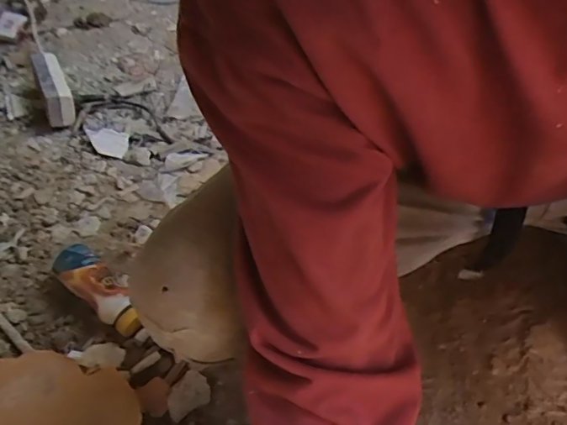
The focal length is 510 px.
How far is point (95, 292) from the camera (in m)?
0.60
